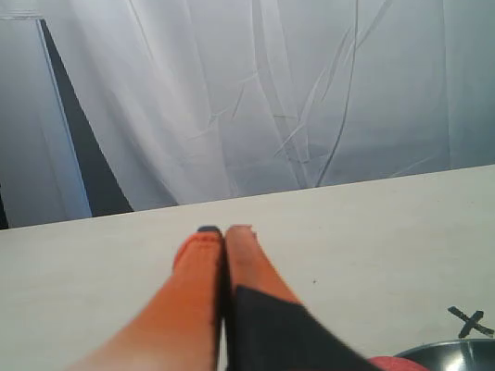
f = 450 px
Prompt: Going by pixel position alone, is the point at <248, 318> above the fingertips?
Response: no

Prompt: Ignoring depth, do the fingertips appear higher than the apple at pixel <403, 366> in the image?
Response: yes

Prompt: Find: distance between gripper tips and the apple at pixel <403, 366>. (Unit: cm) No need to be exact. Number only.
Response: 29

